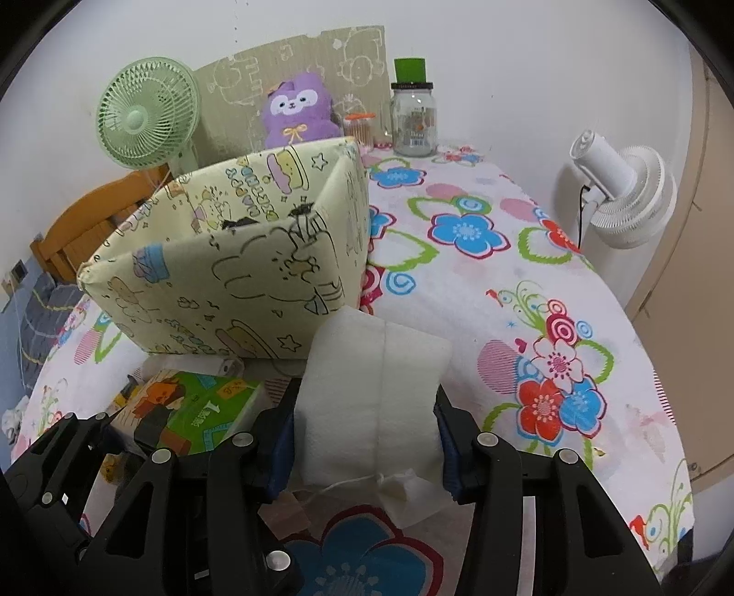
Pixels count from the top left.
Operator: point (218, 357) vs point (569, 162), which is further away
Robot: point (569, 162)
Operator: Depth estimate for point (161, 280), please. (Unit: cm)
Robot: 11.9 cm
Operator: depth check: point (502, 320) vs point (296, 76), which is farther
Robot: point (296, 76)
